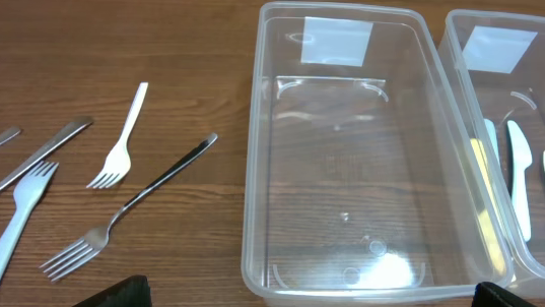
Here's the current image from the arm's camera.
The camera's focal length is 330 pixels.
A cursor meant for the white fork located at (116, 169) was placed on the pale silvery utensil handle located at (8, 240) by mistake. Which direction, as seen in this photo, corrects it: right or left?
right

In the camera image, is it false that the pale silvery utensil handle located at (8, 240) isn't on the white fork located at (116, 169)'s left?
yes

